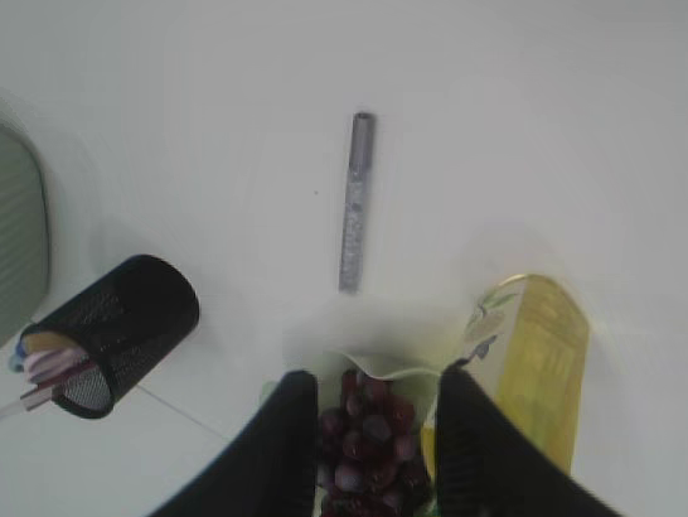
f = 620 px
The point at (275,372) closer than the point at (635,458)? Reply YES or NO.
NO
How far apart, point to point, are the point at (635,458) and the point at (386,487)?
0.171 meters
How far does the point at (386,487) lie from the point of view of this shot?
0.453 meters
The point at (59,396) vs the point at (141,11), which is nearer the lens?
the point at (141,11)
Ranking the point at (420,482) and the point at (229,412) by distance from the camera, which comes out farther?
the point at (229,412)
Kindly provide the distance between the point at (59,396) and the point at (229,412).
0.148 meters
